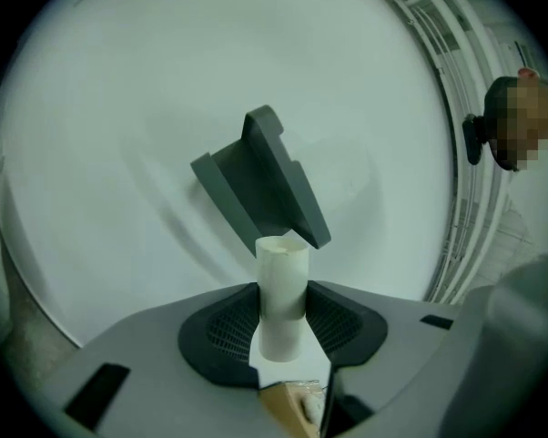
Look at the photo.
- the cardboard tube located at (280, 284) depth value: 8.0 centimeters
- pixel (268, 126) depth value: 10.6 centimeters
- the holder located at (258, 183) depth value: 20.1 centimeters
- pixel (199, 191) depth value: 18.3 centimeters
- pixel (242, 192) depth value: 20.2 centimeters
